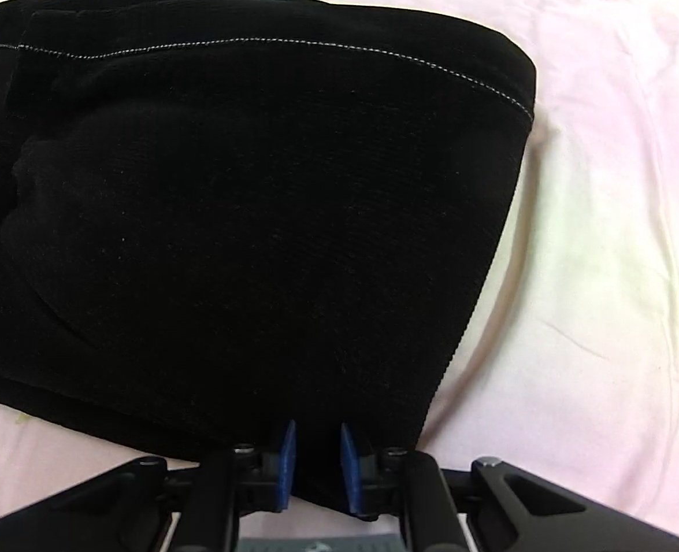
Checking: how far is the pink sheet at (643, 229) from my camera right now? (in metres) Roughly is fine. Leave out the unit.
=> 0.16
Compute the depth of the point at (132, 152) in camera coordinates. (in metres) Roughly is fine. Leave out the unit.
=> 0.14
Tell me which of the point at (611, 194) and the point at (453, 4) sits nearer to the lens.
=> point at (611, 194)
